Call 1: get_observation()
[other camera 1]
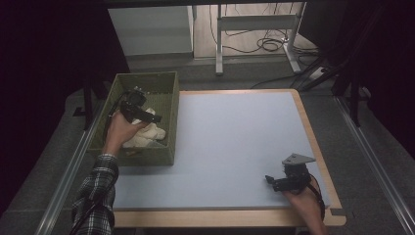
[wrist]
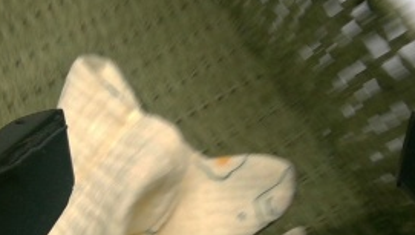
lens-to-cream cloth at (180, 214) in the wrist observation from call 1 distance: 198mm
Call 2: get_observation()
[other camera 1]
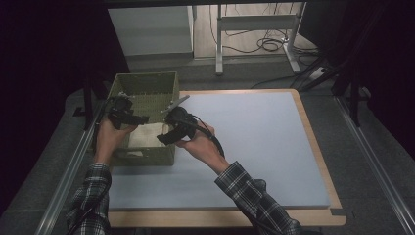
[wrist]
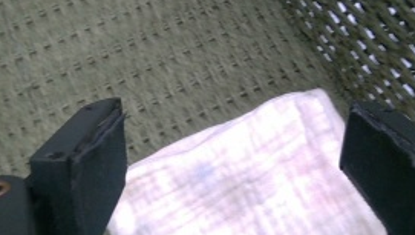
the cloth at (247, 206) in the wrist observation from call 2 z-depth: 177mm
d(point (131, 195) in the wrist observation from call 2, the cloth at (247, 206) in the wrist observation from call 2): 63mm
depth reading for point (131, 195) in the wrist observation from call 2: 180mm
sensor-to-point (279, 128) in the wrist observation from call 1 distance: 219mm
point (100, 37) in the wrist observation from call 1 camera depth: 244mm
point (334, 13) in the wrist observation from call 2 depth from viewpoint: 202mm
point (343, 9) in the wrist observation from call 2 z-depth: 193mm
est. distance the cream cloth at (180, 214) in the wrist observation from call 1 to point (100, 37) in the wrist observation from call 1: 139mm
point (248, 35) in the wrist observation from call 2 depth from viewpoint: 245mm
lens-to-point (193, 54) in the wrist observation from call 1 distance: 238mm
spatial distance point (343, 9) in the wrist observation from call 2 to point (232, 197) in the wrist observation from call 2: 125mm
